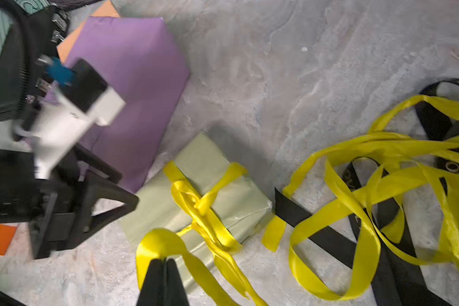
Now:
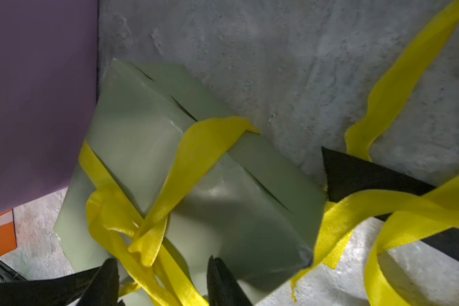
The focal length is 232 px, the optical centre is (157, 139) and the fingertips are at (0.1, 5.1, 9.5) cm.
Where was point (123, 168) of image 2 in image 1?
[194, 174]
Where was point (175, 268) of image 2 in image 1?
[214, 217]
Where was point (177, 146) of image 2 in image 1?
[224, 169]
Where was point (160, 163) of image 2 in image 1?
[215, 175]
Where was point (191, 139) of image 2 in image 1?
[231, 167]
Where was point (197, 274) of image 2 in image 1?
[225, 219]
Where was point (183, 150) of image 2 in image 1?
[227, 170]
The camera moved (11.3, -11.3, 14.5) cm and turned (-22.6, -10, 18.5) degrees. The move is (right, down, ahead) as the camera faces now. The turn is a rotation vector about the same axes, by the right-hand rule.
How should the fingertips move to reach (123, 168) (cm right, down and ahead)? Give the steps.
In image 1: (194, 174)
Lens distortion: small
With the camera's turn undone = (194, 174) rotated by (22.6, 10, -18.5) degrees = (233, 60)
Parallax in x = 233 - 123 = 110 px
Pixels from centre = 233 - 157 = 76 px
Depth = (focal length * move right - pixels from centre * move ahead) / parallax = (232 * 11.3 - 76 * 14.5) / 110 = (2621.6 - 1102) / 110 = 1519.6 / 110 = 13.8 cm
Right of the camera = (x - centre x) * depth / focal length = (123 - 157) * 13.8 / 232 = -2.0 cm
Down from the camera = (y - centre y) * depth / focal length = (168 - 139) * 13.8 / 232 = 1.7 cm
From the fingertips = (right, down, depth) - fingertips = (-2.0, 1.7, 13.8) - (0.1, 5.1, 9.5) = (-2.1, -3.4, 4.3) cm
Would closing now pinch that exact spot? no
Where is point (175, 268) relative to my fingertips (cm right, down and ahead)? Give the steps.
In image 1: (214, 217)
Lens distortion: small
With the camera's turn undone = (214, 217) rotated by (22.6, 10, -18.5) degrees = (264, 97)
Parallax in y = 97 - 268 = -171 px
Pixels from centre = 97 - 139 = -42 px
Depth = (focal length * move down - pixels from centre * move ahead) / parallax = (232 * (-11.3) - (-42) * 14.5) / (-171) = (-2621.6 - (-609)) / (-171) = -2012.6 / (-171) = 11.8 cm
Right of the camera ~ 0.9 cm
Down from the camera ~ 6.1 cm
From the fingertips = (right, down, depth) - fingertips = (0.9, 6.1, 11.8) - (0.1, 5.1, 9.5) = (0.8, 1.0, 2.3) cm
Would closing now pinch that exact spot? no
